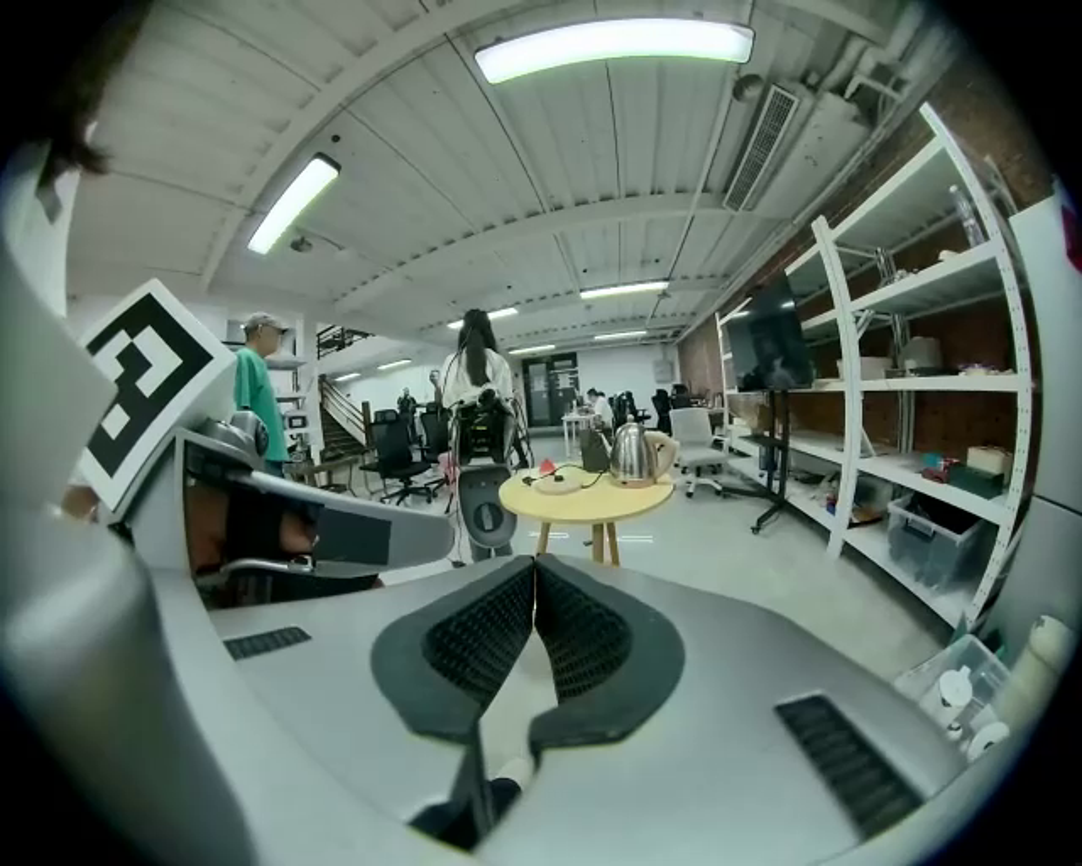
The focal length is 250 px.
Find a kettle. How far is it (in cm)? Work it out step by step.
Position in the image: (636, 464)
Edges: (613, 447), (668, 469)
Size in the image = √((668 - 613)² + (469 - 447)²) = 59 px
Actual size ≈ 18.6 cm
Distance = focal length × actual size / size in the image = 250 × 18.6 / 59 = 78.8 cm
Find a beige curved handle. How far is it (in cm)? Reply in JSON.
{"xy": [655, 437], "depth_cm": 73.9}
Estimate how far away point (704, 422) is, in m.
2.499
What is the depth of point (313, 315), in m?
2.777
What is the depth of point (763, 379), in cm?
157.2
